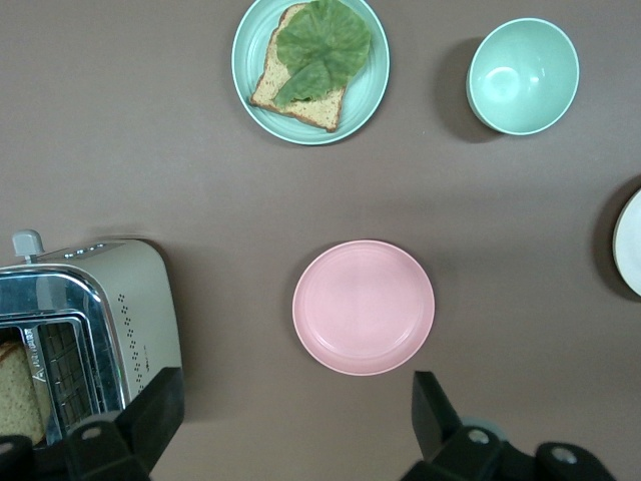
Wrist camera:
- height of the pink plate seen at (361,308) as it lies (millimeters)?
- I'd say 19 millimetres.
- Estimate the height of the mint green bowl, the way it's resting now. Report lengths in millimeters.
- Its top is 49 millimetres up.
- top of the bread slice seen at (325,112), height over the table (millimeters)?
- Its top is 26 millimetres up.
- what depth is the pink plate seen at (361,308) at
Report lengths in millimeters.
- Approximately 562 millimetres.
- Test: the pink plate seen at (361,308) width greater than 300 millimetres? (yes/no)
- no
